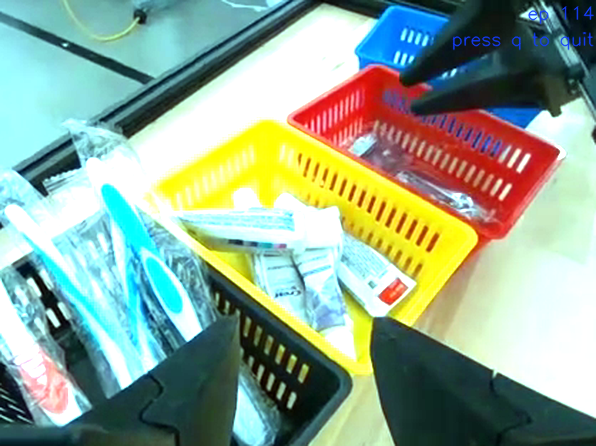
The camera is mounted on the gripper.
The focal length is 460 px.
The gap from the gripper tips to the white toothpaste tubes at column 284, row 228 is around 148 mm.
